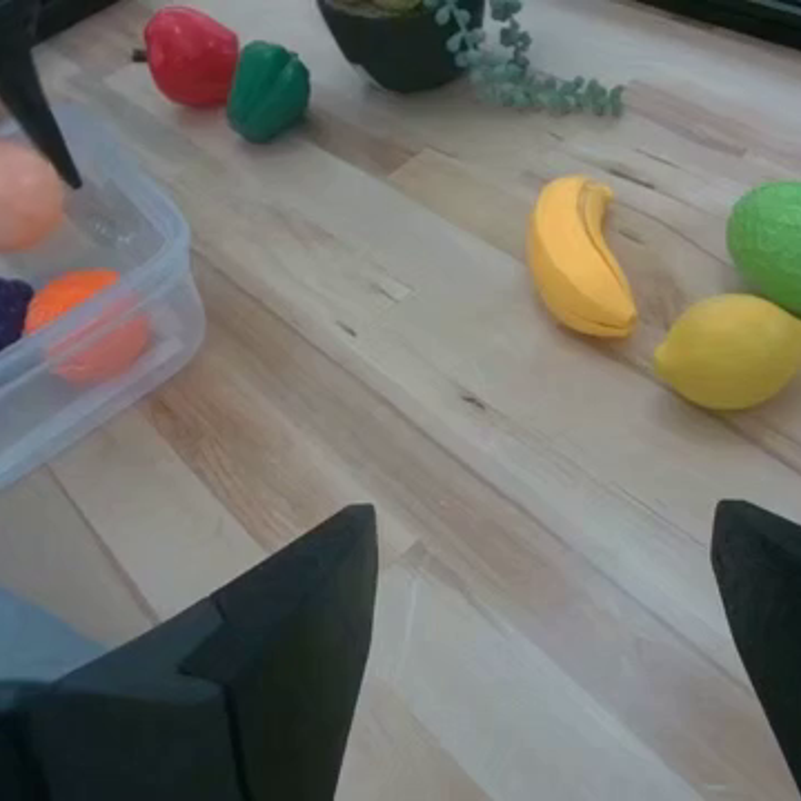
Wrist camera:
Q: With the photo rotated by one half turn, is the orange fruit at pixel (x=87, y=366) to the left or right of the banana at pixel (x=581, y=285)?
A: right
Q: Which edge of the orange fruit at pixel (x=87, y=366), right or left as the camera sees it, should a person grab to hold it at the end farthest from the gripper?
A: left
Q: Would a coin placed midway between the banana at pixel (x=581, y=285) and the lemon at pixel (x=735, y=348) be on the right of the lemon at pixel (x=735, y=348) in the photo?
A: no
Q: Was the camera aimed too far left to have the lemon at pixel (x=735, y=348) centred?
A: yes
